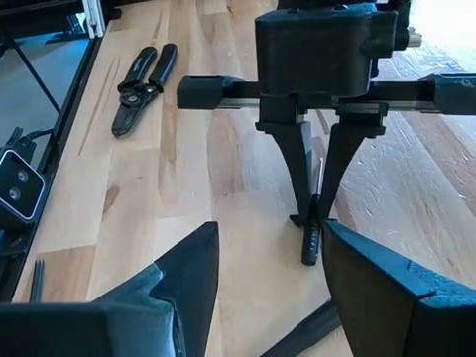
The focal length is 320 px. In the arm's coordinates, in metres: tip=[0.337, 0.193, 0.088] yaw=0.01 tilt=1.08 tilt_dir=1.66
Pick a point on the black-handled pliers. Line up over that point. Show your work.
Black-handled pliers: at (138, 93)
Spot straight below the gripper: (286, 325)
Gap right in the image ≈ -0.137 m
Gap up in the image ≈ 0.238 m
Image right, in the arm's axes = (cos(yaw), sin(yaw)) = (cos(0.01), sin(0.01)) = (1.000, 0.010)
Image up, in the arm's axes = (-sin(yaw), cos(yaw)) = (-0.010, 1.000)
Move = gap right * image right + gap up * image up = -0.137 * (1.000, 0.010) + 0.238 * (-0.010, 1.000) = (-0.139, 0.237) m
New position = tip + move = (0.337, 0.193) + (-0.139, 0.237) = (0.198, 0.430) m
Length of the move = sqrt((-0.139)^2 + 0.237^2) = 0.275 m
Lined up before moving (within 0.02 m)? 0.275 >= 0.02, so no
